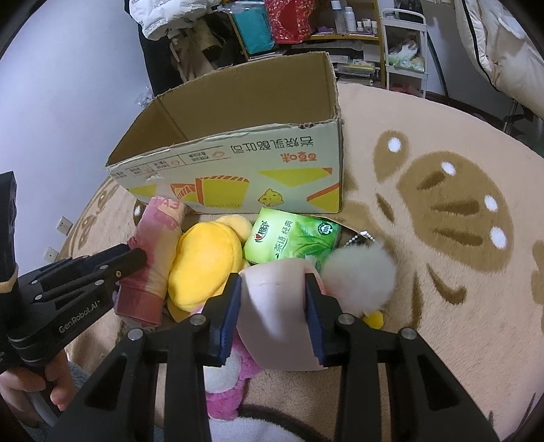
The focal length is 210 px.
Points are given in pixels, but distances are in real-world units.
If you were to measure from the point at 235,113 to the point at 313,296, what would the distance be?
27.1 centimetres

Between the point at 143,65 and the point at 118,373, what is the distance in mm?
1464

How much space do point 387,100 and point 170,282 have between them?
0.417 meters

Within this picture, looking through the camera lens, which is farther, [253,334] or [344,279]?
[344,279]

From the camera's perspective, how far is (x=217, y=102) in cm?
25.9

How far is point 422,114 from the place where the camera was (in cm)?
25.0

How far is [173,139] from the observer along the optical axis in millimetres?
291

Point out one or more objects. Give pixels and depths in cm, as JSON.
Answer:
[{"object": "pale pink squishy block", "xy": [275, 302], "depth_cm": 9.6}, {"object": "green tissue pack", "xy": [293, 237], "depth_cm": 17.2}, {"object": "pink plush", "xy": [223, 385], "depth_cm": 12.2}, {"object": "white fluffy pompom", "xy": [363, 278], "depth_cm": 12.8}]

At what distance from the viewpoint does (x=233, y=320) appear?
0.086 meters

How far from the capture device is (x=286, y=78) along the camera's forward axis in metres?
0.209

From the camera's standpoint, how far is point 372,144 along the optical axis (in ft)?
0.780

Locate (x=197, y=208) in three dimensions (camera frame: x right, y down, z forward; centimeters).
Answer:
(-8.7, -1.4, 23.7)

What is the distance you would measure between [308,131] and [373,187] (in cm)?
12.5

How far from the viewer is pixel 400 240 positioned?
6.69 inches

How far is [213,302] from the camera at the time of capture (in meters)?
0.089

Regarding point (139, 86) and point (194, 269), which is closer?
point (194, 269)

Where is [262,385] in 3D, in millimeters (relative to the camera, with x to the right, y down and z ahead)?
(-8, 140, 142)

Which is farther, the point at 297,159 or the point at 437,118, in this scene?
the point at 437,118
